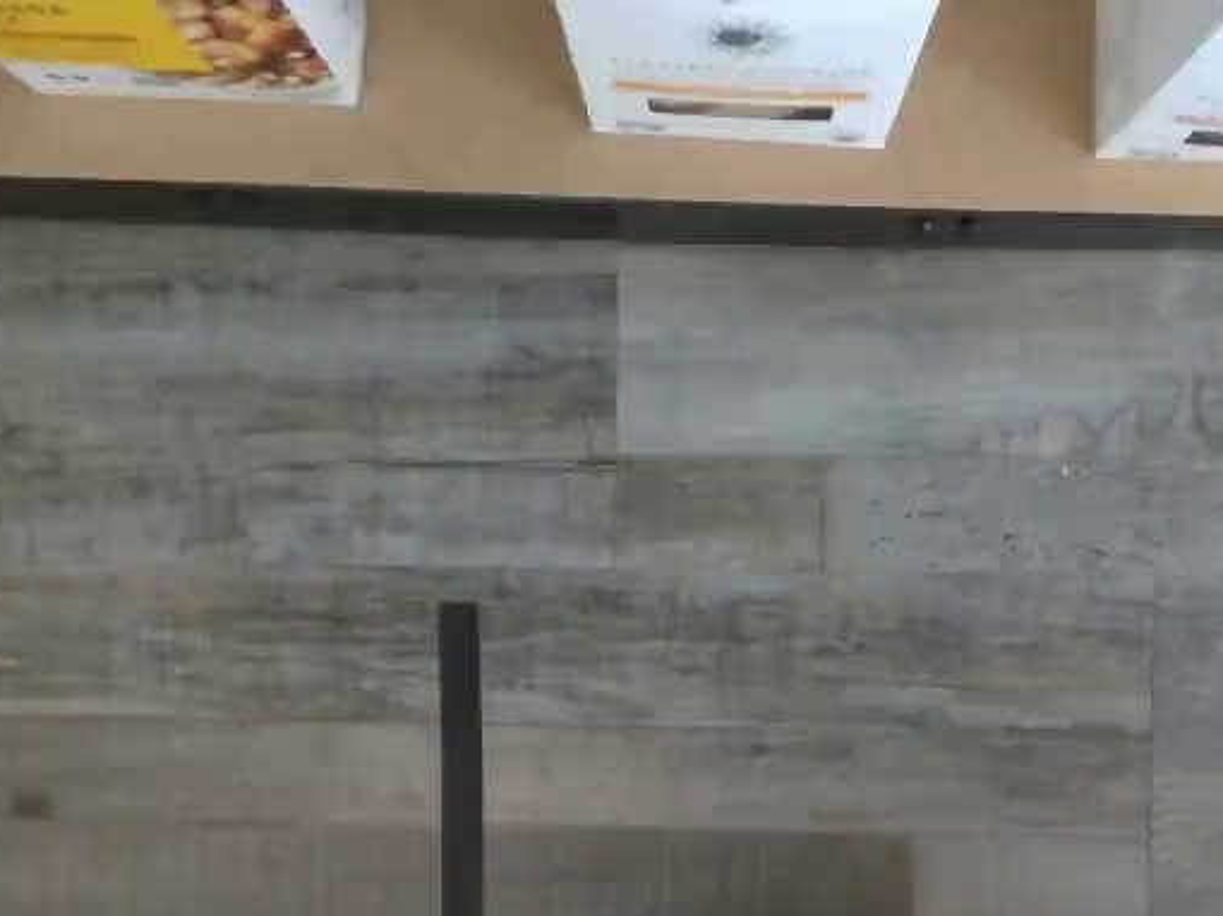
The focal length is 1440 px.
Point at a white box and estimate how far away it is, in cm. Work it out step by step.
Pixel: (742, 68)
Edge pixels: (576, 74), (912, 74)
Size in pixels = 912 - 576 = 336 px
Physical size ≈ 11.9 cm
Distance = focal length × physical size / size in pixels = 1440 × 11.9 / 336 = 51.0 cm
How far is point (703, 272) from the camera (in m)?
0.666
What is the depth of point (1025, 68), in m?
0.591
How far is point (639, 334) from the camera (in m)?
0.666
